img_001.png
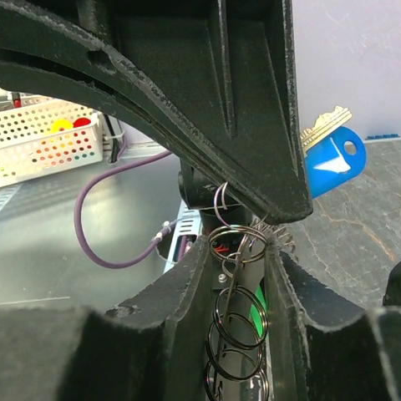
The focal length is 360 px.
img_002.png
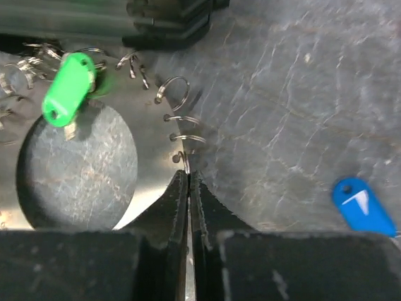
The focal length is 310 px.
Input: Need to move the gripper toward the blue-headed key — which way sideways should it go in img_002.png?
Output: right
